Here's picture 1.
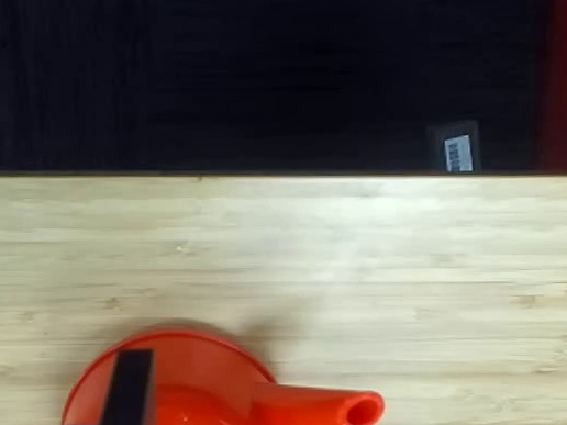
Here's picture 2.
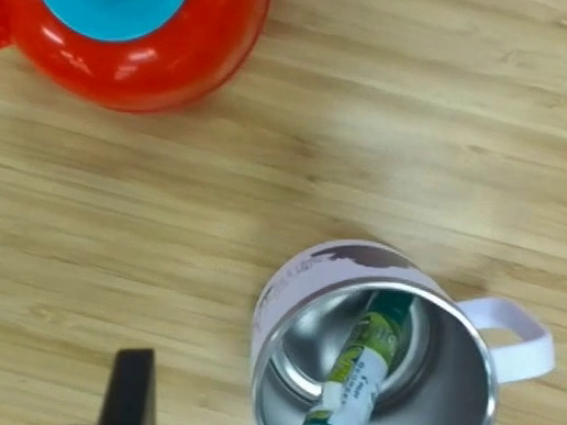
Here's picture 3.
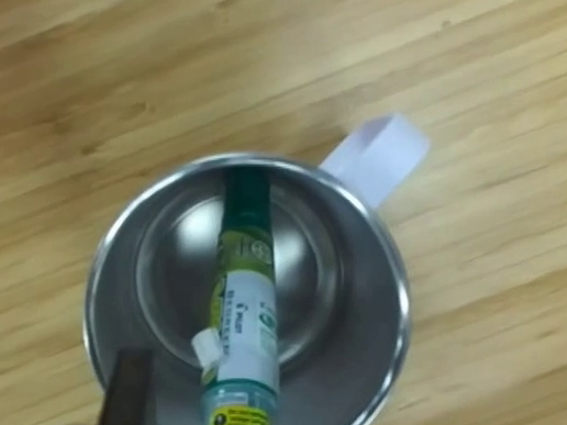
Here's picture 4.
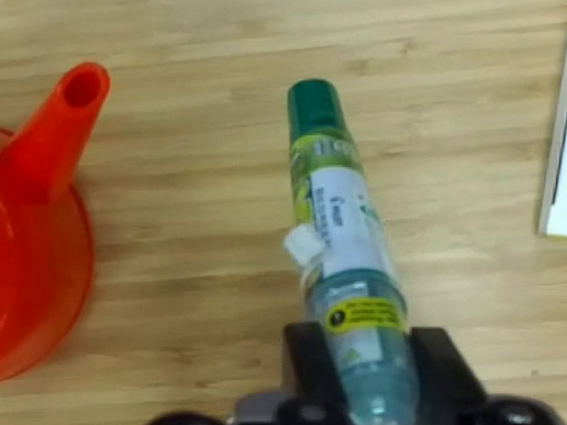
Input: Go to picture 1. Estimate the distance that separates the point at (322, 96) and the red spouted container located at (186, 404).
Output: approx 99.1 centimeters
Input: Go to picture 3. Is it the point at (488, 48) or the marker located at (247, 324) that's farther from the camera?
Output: The point at (488, 48) is deeper.
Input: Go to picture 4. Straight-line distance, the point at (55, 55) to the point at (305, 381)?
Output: Around 24.8 centimeters.
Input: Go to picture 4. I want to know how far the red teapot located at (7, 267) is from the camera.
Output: 27.0 centimeters.
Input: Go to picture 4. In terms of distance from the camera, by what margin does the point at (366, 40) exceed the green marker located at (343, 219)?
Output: The gap is 16.0 centimeters.
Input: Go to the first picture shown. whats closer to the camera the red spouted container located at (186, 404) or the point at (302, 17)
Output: It's the red spouted container located at (186, 404).
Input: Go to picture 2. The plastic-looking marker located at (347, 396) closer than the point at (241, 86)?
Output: yep
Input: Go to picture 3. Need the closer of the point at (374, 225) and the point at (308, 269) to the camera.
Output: The point at (374, 225), by the look of it.
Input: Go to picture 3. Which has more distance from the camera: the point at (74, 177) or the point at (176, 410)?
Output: The point at (74, 177), it's more distant.
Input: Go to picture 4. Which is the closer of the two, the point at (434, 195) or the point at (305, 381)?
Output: the point at (305, 381)
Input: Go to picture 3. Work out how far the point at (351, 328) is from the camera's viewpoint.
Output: It's roughly 26.4 centimeters from the lens.
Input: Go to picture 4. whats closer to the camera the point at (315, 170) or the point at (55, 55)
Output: Pretty sure it's the point at (315, 170).
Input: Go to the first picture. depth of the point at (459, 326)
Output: Roughly 40.0 centimeters.
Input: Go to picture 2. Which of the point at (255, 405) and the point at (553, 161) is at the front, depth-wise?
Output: The point at (255, 405) is nearer the lens.
